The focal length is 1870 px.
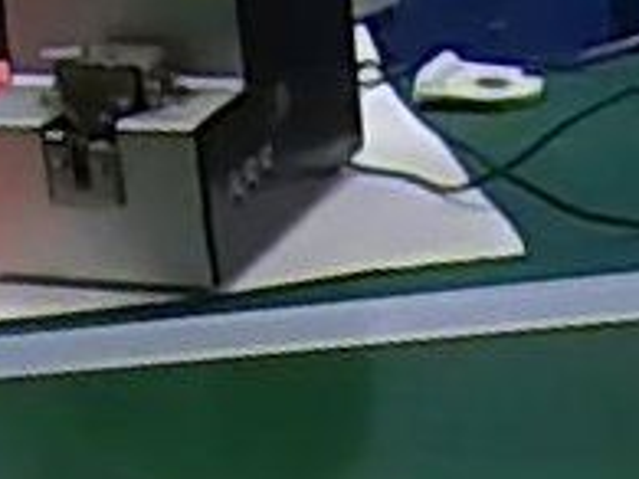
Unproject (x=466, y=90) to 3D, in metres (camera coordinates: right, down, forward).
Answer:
(0.083, -0.084, 1.072)

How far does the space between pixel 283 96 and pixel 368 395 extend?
0.489m

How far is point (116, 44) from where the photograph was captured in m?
0.834

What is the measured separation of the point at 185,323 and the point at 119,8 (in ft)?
0.474

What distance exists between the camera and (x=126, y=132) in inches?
31.83

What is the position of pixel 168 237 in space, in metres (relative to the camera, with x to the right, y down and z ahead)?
(-0.066, -0.001, 0.814)

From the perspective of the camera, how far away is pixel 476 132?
1.041m

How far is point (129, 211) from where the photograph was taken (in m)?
0.823

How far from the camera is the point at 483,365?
128.8 cm

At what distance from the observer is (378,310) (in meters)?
0.840

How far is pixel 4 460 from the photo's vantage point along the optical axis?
1344 mm

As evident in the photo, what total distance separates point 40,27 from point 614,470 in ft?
1.929

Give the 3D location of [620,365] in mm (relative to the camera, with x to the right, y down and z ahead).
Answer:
(201, 84, 1263)

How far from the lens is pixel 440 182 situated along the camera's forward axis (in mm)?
945

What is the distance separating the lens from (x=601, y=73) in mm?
1089
